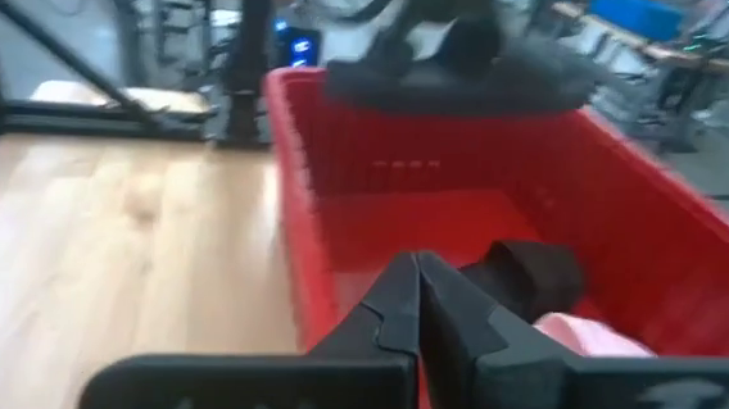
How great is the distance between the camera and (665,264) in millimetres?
465

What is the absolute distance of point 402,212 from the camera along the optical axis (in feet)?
2.166

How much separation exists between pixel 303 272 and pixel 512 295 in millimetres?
348

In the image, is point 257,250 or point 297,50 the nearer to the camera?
point 257,250

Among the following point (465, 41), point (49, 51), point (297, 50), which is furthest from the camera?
point (297, 50)

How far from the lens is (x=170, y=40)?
9.079 ft

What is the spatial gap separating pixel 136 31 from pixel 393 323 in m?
2.033

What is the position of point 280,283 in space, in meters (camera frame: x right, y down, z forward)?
(-0.103, 0.098, 0.518)

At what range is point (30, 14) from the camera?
0.567 m

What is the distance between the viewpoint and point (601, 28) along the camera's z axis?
10.647 feet

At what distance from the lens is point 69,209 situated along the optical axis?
543 mm

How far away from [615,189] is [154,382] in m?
0.601

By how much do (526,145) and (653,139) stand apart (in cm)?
308.8

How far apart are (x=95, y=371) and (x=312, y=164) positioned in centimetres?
35.4

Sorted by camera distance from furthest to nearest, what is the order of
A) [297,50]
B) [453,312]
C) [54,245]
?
[297,50] > [54,245] > [453,312]

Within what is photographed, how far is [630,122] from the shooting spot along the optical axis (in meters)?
2.897

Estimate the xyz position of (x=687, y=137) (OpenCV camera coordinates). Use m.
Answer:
(2.900, -0.599, 3.612)

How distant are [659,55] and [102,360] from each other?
131.93 inches

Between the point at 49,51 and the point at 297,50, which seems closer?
the point at 49,51

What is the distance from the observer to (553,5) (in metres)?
3.664

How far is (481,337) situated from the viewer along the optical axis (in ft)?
0.207

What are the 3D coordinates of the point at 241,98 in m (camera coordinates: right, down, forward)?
(-0.203, -0.177, 0.697)
